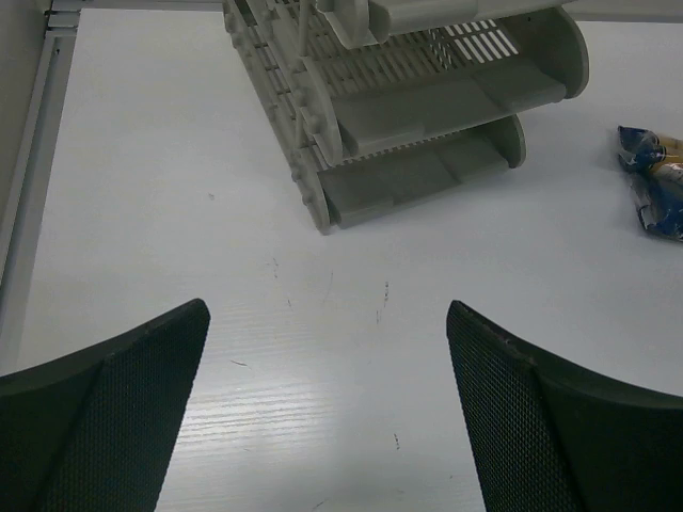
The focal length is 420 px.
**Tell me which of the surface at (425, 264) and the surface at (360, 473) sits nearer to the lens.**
The surface at (360, 473).

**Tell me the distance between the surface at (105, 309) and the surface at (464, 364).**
About 337 millimeters.

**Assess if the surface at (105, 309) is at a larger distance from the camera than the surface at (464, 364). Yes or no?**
Yes.

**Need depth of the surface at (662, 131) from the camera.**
About 533 millimeters.

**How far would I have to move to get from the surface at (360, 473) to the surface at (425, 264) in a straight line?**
About 196 millimeters.

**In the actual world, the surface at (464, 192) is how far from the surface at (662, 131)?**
About 304 millimeters.

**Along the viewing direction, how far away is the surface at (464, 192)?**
About 455 millimeters.

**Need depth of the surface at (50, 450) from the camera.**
About 75 millimeters.

